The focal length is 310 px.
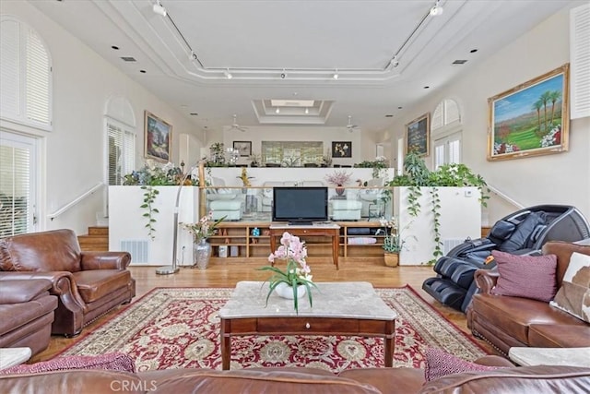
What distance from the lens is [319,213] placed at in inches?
199

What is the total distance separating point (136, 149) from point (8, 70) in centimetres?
318

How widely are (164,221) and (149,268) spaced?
0.78 m

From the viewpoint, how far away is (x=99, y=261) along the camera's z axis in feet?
10.8

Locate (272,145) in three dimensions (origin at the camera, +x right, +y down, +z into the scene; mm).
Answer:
(-862, -1970, 11773)

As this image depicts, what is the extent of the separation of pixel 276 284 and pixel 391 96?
6579mm

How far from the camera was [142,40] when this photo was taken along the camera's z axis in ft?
15.8

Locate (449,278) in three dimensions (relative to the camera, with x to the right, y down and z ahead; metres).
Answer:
(1.67, 0.88, 3.33)

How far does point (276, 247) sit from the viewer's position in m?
5.04

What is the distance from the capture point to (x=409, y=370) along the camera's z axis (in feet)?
4.34

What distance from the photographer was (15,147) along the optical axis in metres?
4.03

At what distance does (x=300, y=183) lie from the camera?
26.3ft

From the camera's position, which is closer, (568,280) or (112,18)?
(568,280)

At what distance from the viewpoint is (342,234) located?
5570 millimetres

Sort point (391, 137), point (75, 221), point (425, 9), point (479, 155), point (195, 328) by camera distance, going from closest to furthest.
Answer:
point (195, 328)
point (425, 9)
point (75, 221)
point (479, 155)
point (391, 137)

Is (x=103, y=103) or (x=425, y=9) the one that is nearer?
(x=425, y=9)

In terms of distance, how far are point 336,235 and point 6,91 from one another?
470cm

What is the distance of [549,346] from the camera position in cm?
174

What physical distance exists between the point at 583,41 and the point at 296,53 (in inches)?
153

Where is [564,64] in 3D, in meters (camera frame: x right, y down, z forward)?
(3.63, -1.79, 4.16)

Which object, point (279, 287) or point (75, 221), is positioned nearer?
point (279, 287)

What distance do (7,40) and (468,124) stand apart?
298 inches

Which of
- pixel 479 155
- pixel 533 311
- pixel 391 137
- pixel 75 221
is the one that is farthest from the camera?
pixel 391 137
